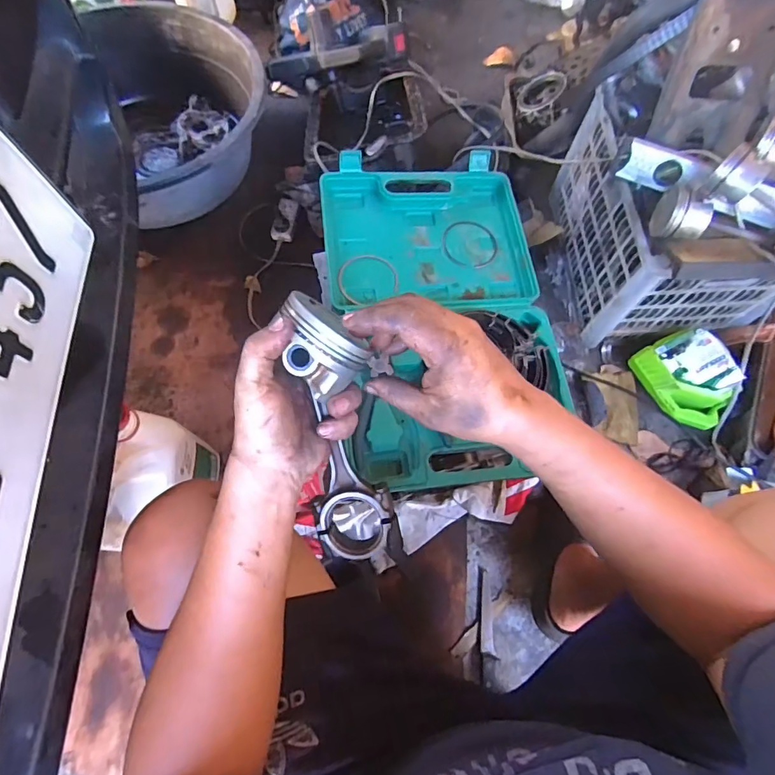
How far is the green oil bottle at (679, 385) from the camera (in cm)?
81.9
